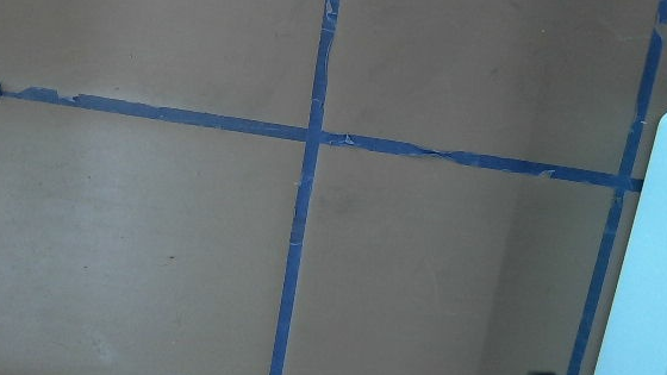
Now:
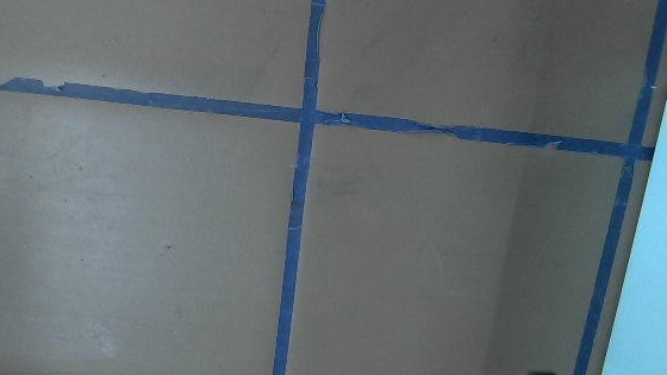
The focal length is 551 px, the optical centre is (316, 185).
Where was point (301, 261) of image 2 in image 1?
[301, 276]
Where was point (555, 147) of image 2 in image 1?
[549, 175]
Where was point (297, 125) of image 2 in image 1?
[302, 144]
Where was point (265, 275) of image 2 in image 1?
[264, 289]
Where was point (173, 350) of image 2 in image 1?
[170, 360]
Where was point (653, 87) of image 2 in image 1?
[643, 122]
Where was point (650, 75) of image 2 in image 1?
[641, 111]
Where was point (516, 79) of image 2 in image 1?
[514, 109]
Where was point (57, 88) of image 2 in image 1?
[72, 99]
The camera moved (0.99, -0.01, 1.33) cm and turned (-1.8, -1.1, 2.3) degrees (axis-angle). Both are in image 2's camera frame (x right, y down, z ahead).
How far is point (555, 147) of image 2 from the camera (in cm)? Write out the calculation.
In image 1: (549, 175)
Lens distortion: small
With the camera's turn undone = (549, 175) rotated by (1.8, 1.1, -2.3) degrees = (561, 148)
Disparity in x = 561 - 555 = 6 px, too small to triangulate
Depth: about 40.1 cm
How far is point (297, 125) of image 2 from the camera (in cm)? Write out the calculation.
In image 1: (302, 144)
Lens distortion: small
With the camera's turn undone = (302, 144) rotated by (1.8, 1.1, -2.3) degrees = (311, 127)
Disparity in x = 311 - 297 = 14 px
Pixels from centre = 311 - 316 = -5 px
Depth = (focal length * move right - pixels from centre * move ahead) / disparity = (551 * 0.99 - (-5) * 1.33) / 14 = (545.49 - (-6.65)) / 14 = 552.14 / 14 = 39.4 cm
